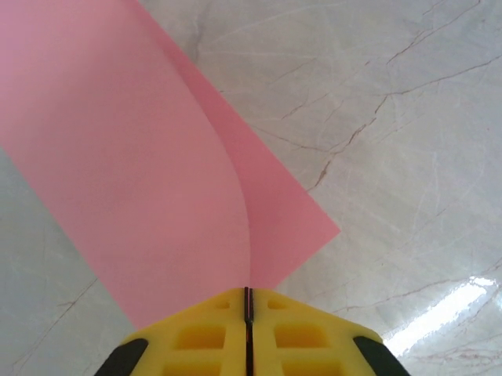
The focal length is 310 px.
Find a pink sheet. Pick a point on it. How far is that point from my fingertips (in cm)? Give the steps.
Where the fingertips would meet: pixel (249, 305), depth ≈ 9.3 cm
Pink sheet: pixel (182, 211), depth ≈ 13.8 cm
Ahead = object depth − fingertip depth = 13.8 − 9.3 = 4.5 cm
Right of the fingertips ≈ -2.9 cm
Down from the fingertips ≈ -2.5 cm
Distance = √(ahead² + right² + down²) = √(4.5² + (-2.9)² + (-2.5)²) = 5.9 cm
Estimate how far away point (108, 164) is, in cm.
14.4
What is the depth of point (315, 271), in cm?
13.0
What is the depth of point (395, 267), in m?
0.127
